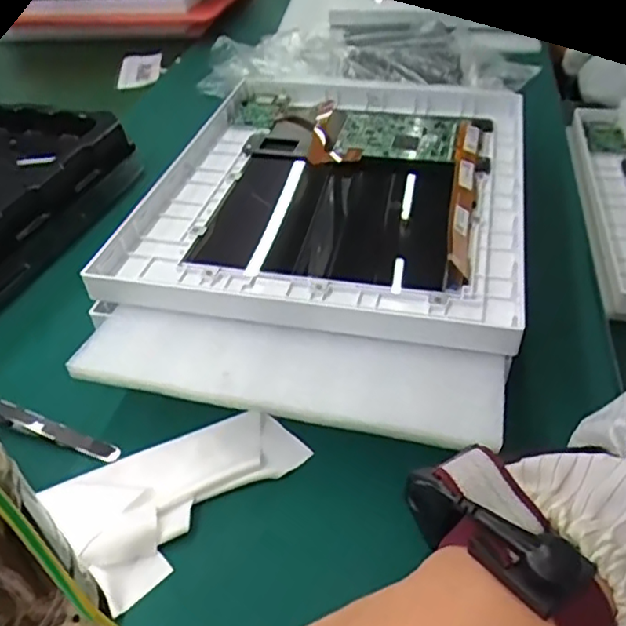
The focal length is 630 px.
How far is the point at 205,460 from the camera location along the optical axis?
0.34 metres

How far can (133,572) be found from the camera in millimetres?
291

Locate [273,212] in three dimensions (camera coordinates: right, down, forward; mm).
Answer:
(-97, -245, 1536)

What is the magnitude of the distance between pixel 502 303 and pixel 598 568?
0.18 m

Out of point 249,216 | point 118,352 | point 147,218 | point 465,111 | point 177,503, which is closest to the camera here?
point 177,503

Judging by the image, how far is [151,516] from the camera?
30.0 cm

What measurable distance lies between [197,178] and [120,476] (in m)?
0.25

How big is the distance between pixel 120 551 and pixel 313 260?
143.9 cm

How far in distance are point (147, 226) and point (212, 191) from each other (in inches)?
2.31

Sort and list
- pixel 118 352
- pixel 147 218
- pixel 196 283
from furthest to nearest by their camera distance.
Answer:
pixel 147 218 → pixel 196 283 → pixel 118 352

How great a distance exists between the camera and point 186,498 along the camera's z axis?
0.31 meters

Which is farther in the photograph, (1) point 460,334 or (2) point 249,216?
(2) point 249,216

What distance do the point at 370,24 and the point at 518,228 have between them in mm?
472

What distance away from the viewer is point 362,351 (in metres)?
0.34

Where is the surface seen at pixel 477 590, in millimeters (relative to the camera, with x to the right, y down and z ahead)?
(51, 85, 193)

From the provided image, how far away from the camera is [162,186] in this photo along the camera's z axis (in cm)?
45.6

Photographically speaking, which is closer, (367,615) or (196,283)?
(367,615)

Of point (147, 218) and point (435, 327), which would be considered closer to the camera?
point (435, 327)

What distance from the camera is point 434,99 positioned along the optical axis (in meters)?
0.55

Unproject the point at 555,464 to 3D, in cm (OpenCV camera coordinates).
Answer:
(8.5, 5.3, 22.1)

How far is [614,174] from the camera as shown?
21.54 inches

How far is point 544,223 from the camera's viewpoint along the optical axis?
49.2 centimetres

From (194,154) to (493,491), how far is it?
14.94 inches
